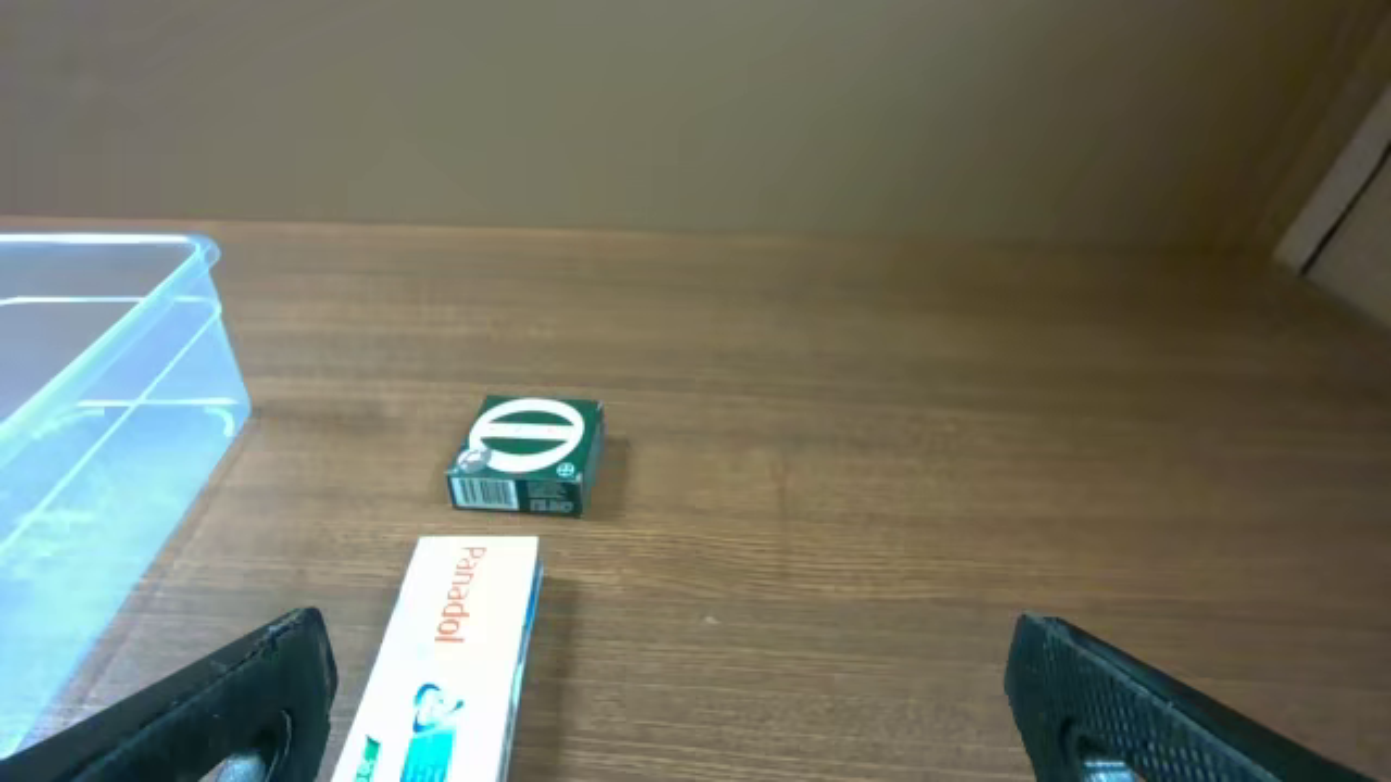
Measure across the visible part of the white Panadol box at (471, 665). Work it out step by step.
Actual size ≈ 5.2 cm
Edges: (379, 649), (522, 674)
Size in the image = √((522 − 379)² + (674 − 649)²) = 145 px
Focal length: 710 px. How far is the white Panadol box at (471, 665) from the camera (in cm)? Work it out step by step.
Depth = focal length × actual size ÷ size in the image = 710 × 5.2 ÷ 145 = 25.5 cm
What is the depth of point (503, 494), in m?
0.333
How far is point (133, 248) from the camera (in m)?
0.345
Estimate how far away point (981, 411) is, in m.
0.417
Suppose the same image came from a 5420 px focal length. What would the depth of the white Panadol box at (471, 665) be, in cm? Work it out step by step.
Depth = focal length × actual size ÷ size in the image = 5420 × 5.2 ÷ 145 = 194.4 cm
